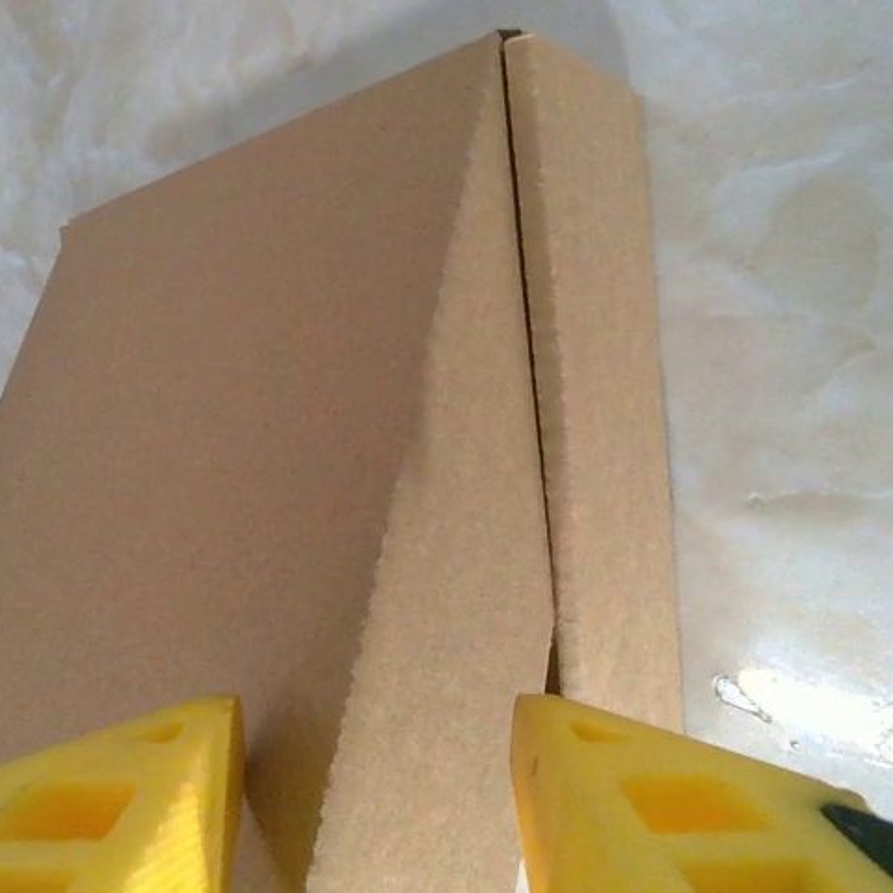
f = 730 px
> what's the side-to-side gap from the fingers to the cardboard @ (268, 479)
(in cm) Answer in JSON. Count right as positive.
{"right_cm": -1.7}
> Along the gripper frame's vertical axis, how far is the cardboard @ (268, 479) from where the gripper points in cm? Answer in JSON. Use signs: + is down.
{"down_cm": -2.0}
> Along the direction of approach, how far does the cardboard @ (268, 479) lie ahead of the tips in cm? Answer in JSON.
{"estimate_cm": 3.1}
